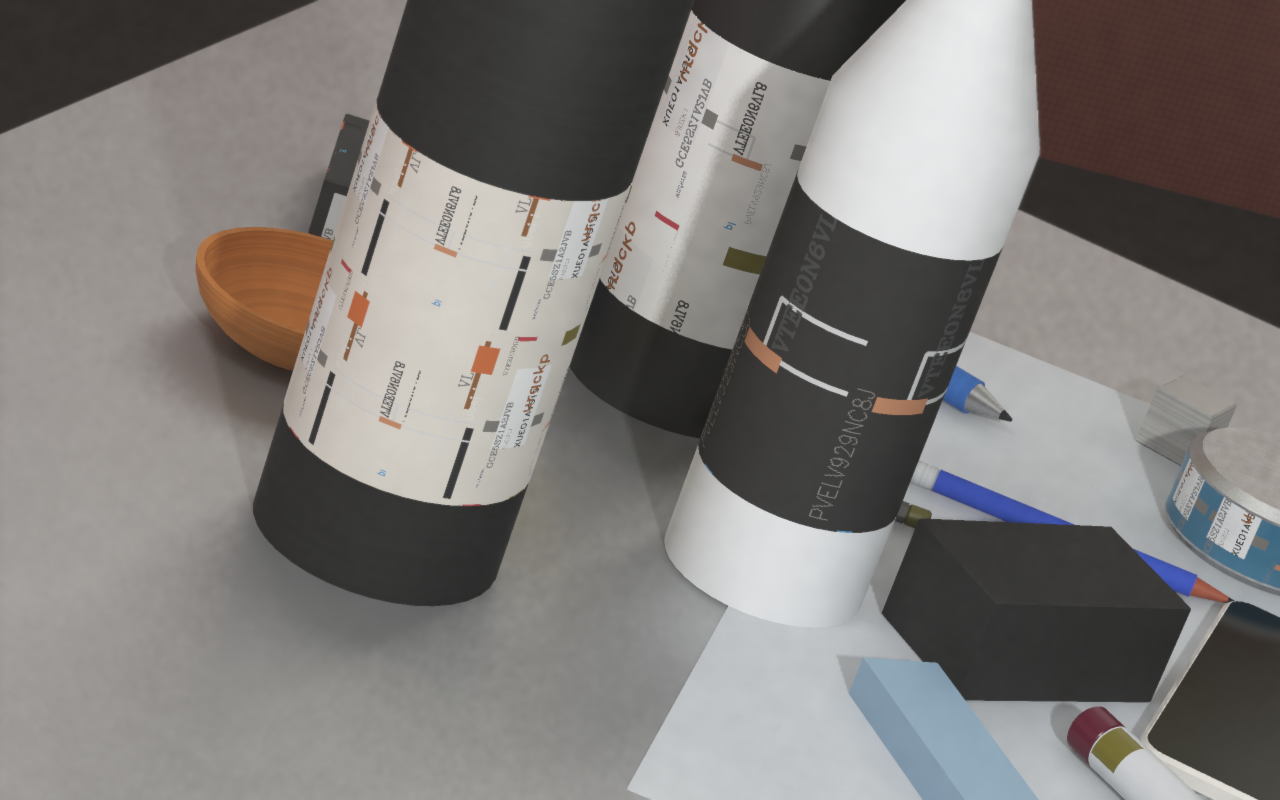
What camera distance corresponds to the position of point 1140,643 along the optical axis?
1295 mm

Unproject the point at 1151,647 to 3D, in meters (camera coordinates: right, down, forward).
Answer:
(0.185, 0.089, 1.298)

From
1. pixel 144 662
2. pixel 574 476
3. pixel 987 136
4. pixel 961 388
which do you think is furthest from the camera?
pixel 961 388

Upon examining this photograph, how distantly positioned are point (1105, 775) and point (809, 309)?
0.19m

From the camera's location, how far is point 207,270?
132.5cm

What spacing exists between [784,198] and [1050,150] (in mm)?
3348

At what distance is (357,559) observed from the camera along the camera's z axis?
1.20 m

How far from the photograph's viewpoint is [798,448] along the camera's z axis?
4.101 feet

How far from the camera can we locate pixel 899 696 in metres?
1.23

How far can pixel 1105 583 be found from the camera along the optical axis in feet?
4.24

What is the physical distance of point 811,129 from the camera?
52.74 inches

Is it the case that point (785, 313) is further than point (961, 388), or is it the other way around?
point (961, 388)

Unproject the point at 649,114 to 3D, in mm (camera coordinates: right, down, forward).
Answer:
(3, -92, 1158)

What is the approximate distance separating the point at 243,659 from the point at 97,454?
0.410ft

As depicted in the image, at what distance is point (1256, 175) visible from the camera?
15.454 feet

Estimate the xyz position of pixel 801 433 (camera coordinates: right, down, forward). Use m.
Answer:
(0.056, 0.012, 1.248)

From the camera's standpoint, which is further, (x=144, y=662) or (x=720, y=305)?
(x=720, y=305)

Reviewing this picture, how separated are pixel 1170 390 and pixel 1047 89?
3.14 m

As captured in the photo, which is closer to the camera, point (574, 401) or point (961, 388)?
point (574, 401)

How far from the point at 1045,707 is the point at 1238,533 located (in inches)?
6.92

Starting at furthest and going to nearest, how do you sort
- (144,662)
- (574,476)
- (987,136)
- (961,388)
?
(961,388) → (574,476) → (987,136) → (144,662)

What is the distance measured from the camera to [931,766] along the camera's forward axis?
1196 mm

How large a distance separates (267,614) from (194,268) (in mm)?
251
